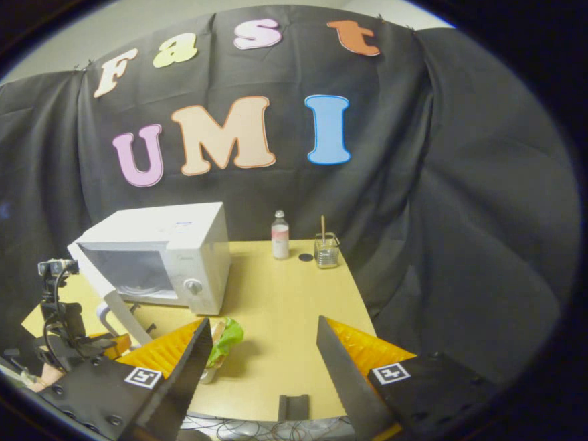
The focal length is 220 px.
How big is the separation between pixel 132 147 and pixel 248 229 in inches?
26.31

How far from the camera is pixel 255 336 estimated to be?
437 millimetres

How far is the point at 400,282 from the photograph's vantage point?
966 millimetres

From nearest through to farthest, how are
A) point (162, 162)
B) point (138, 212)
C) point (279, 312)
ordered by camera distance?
point (279, 312), point (138, 212), point (162, 162)

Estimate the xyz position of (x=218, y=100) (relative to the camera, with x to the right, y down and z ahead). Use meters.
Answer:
(-0.246, -0.497, 0.620)

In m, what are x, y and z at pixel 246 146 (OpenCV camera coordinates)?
(-0.160, -0.301, 0.713)

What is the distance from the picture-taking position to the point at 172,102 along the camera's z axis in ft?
1.979

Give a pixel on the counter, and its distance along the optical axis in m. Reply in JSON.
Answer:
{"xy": [288, 321], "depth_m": 0.490}

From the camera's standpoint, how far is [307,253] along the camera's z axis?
82.5cm

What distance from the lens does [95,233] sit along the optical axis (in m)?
0.416

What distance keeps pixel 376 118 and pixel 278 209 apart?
569 mm

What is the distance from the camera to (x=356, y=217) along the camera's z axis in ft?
2.860

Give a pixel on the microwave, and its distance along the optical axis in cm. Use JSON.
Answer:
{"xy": [168, 253], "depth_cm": 39.4}

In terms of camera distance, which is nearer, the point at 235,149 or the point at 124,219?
the point at 124,219

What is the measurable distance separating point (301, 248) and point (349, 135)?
532mm

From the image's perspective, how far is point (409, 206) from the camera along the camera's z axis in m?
0.853

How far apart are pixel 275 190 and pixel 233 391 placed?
2.402 ft

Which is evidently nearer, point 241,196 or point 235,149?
point 235,149

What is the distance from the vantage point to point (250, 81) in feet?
1.967
